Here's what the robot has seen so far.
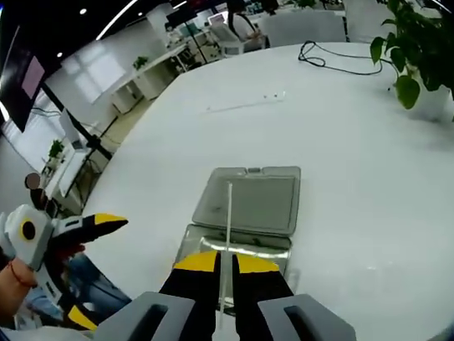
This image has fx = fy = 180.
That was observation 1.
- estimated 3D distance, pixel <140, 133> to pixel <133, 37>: 238.7 inches
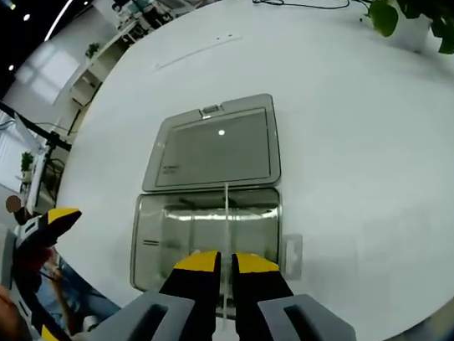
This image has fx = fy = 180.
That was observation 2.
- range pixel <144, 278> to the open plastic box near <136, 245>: 1.7 inches
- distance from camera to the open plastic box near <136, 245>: 6.8 inches
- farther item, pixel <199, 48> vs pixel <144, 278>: pixel <199, 48>
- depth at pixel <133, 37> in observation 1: 159.3 inches
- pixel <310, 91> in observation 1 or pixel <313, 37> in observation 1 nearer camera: pixel <310, 91> in observation 1
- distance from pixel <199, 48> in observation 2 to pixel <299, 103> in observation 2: 12.9 inches
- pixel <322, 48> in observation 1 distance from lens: 23.7 inches
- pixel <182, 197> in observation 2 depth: 7.4 inches
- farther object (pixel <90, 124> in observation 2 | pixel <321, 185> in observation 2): pixel <90, 124> in observation 2
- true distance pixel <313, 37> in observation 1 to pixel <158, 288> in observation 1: 49.1 inches
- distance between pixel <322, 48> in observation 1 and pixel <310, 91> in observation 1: 17.6 inches
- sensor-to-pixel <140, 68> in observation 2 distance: 19.2 inches
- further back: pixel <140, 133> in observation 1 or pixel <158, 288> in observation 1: pixel <140, 133> in observation 1
